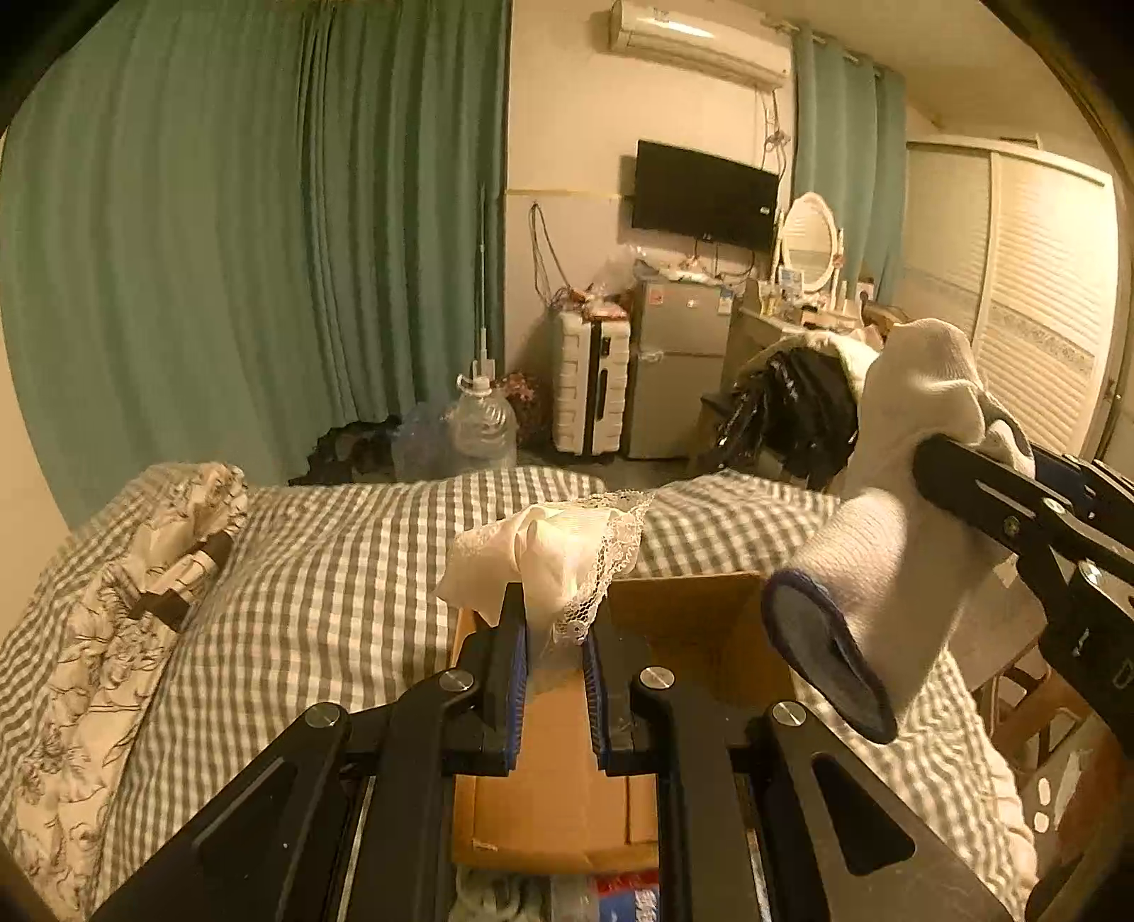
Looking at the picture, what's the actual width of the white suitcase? Best guess: 0.28 meters.
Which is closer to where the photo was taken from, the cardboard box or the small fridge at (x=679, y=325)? The cardboard box, it seems.
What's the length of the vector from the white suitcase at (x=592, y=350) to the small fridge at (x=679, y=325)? It comes to 0.38 meters.
